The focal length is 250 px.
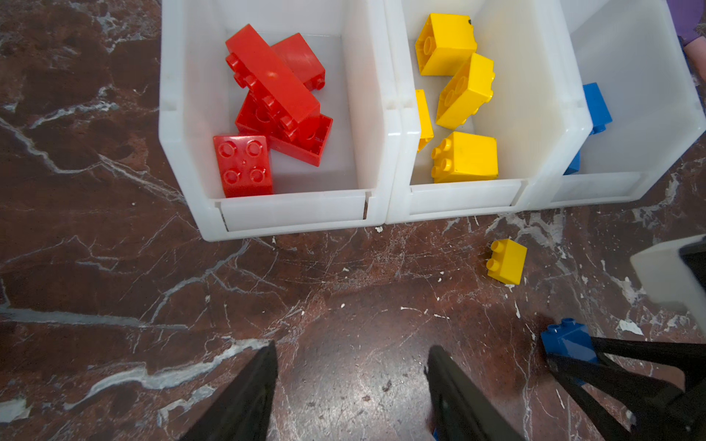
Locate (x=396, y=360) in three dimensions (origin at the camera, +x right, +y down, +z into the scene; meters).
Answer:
(0.035, 0.104, 0.195)

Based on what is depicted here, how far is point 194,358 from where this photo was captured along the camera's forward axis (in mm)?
172

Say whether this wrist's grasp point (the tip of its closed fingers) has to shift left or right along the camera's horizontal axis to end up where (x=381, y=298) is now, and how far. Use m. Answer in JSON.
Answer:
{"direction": "right", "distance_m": 0.025}

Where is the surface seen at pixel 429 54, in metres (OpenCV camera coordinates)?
(0.070, -0.139, 0.224)

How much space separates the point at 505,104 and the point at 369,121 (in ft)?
0.40

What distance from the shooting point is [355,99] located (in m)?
0.20

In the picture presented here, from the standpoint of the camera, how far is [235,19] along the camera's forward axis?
0.670 feet

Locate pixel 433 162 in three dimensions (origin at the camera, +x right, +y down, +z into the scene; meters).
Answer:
(0.074, -0.048, 0.225)

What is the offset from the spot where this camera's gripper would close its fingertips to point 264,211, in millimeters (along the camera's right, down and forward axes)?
(-54, -55, 62)

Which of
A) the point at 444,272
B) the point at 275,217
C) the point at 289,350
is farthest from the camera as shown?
the point at 444,272

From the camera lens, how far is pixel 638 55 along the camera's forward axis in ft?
0.69

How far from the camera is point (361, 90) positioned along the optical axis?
0.18m

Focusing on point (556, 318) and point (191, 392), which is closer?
point (191, 392)

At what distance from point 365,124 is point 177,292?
173 millimetres

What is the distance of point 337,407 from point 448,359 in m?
0.14

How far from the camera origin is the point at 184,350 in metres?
0.17

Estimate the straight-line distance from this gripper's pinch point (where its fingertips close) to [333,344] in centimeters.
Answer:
10.3

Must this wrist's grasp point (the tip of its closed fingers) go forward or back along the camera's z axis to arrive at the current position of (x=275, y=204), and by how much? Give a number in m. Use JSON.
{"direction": "forward", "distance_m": 0.061}

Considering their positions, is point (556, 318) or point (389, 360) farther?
point (556, 318)

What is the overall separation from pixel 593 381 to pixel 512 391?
5.9 cm

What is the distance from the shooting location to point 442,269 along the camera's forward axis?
8.41 inches

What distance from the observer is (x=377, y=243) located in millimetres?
208

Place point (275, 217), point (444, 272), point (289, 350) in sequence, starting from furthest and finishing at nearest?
point (444, 272), point (289, 350), point (275, 217)

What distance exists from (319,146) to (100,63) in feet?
0.59

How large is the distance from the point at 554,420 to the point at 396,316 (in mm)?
160

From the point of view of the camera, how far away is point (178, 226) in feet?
0.60

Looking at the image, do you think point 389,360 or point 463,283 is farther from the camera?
point 463,283
